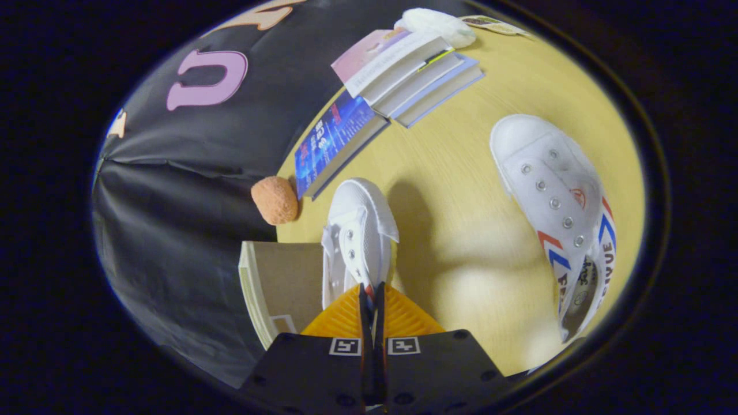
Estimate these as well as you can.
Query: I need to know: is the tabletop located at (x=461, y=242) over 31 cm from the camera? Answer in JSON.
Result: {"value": false}
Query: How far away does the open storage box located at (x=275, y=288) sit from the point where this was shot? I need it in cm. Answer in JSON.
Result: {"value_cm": 20.0}
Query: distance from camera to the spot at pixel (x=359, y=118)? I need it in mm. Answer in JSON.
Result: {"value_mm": 282}
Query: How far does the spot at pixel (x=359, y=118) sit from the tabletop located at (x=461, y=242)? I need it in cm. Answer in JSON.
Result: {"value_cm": 27.0}
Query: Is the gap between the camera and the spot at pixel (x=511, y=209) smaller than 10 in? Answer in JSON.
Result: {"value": true}
